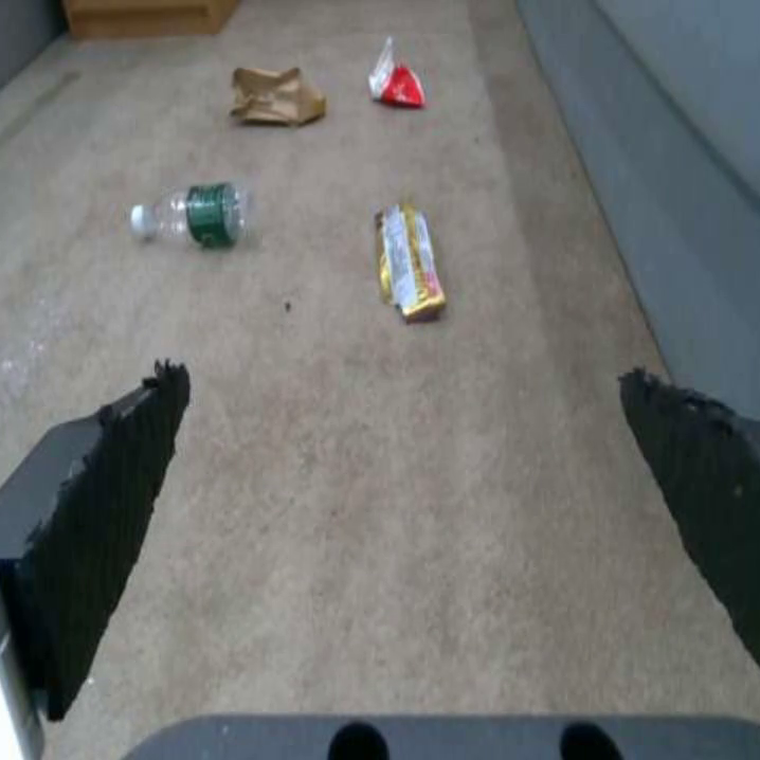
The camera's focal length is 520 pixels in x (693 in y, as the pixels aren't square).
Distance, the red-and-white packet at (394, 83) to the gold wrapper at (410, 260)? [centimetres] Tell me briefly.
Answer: Close to 49.0 centimeters.
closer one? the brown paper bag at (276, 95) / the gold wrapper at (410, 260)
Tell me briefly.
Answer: The gold wrapper.
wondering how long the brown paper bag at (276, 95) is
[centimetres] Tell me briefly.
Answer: 17.0 centimeters end to end.
